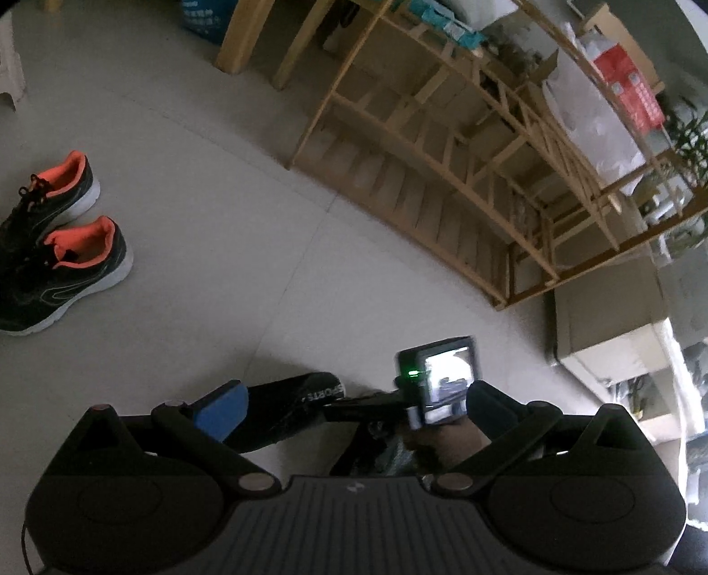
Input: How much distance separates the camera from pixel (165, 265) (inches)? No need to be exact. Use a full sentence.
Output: Seen from the camera, pixel (165, 265) lies at a depth of 20in.
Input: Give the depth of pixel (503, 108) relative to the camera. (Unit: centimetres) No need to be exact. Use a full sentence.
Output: The range from the camera to pixel (503, 108) is 48cm.
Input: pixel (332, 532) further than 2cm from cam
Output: Yes
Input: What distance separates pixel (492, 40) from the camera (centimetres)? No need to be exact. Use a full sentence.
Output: In camera coordinates, pixel (492, 40) has a depth of 98cm.
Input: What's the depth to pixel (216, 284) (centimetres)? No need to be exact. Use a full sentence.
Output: Seen from the camera, pixel (216, 284) lies at a depth of 55cm.
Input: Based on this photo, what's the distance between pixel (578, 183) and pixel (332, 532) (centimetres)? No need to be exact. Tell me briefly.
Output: Straight-line distance, pixel (578, 183) to pixel (332, 532): 81cm.
